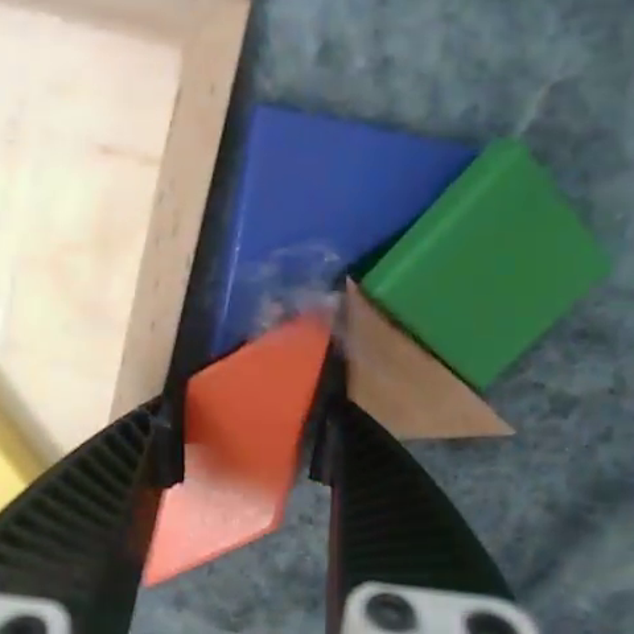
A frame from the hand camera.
- What is the distance between the camera and the tan triangle?
- Approximately 11.9 centimeters.
- Next, the distance between the green square at pixel (484, 264) and the tan triangle at pixel (411, 388).
- Approximately 2.8 centimeters.
- In this picture, how far from the camera is the green square?
- Approximately 10.9 centimeters.
- How wide do my fingers need to spread to hold the green square?
- Approximately 3.6 centimeters.
